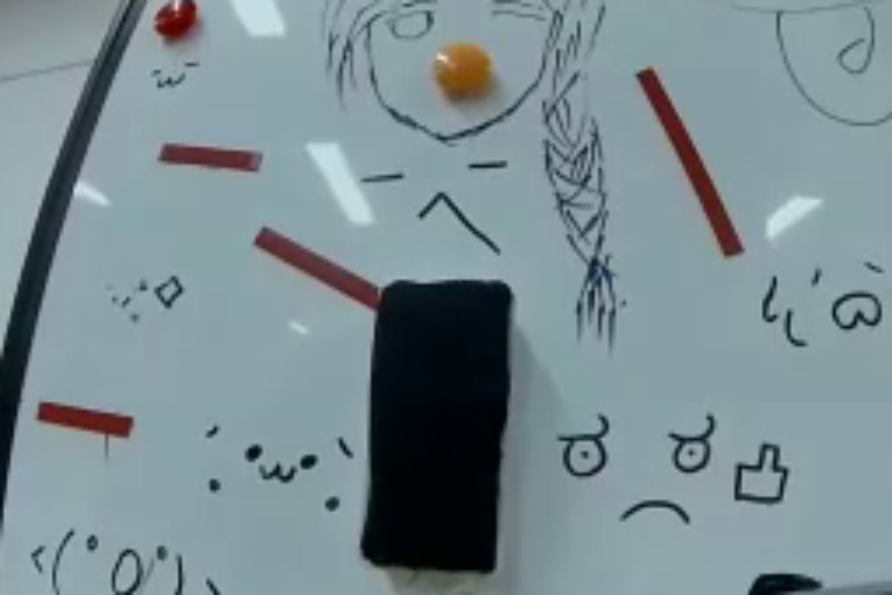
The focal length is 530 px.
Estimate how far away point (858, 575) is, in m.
0.187
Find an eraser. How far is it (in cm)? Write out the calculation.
Position in the image: (442, 428)
Opposite edges: (430, 568), (444, 281)
Apparent size = √((444 - 430)² + (568 - 281)²) = 287 px
Real size ≈ 11.1 cm
Depth = focal length · real size / apparent size = 530 · 11.1 / 287 = 20.5 cm
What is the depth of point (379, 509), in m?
0.193
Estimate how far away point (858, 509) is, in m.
0.193
